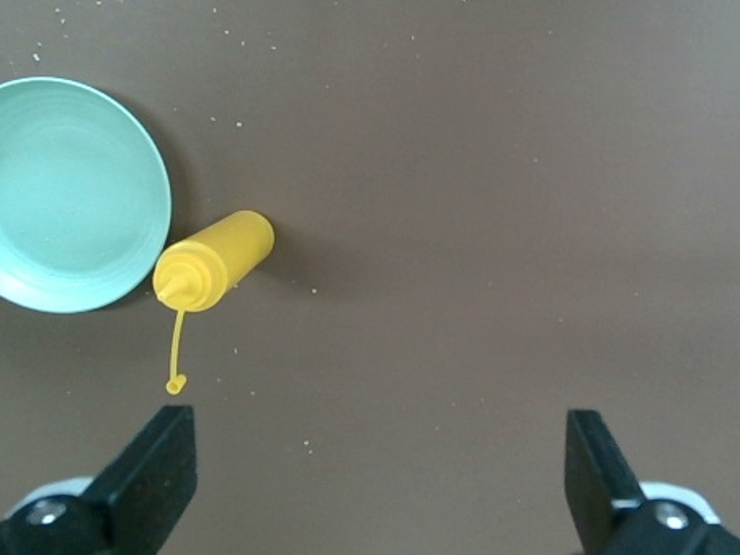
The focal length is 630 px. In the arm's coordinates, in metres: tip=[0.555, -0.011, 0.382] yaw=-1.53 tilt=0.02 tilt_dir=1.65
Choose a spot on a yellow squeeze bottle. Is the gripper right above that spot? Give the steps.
Yellow squeeze bottle: at (213, 260)
Where the gripper would land: (420, 211)
Error right in the picture ≈ -0.132 m
Error up in the picture ≈ -0.011 m
Picture right, in the arm's axes = (cos(yaw), sin(yaw)) = (cos(-1.53), sin(-1.53)) = (0.041, -0.999)
Picture up, in the arm's axes = (-sin(yaw), cos(yaw)) = (0.999, 0.041)
Move = error right × picture right + error up × picture up = -0.132 × (0.041, -0.999) + (-0.011) × (0.999, 0.041) = (-0.016, 0.131) m
Target = tip + move = (0.555, -0.011) + (-0.016, 0.131) = (0.539, 0.120) m
Distance to move = √((-0.016)² + 0.131²) = 0.132 m
Lined up (within 0.02 m)? 0.132 ≥ 0.02, so no
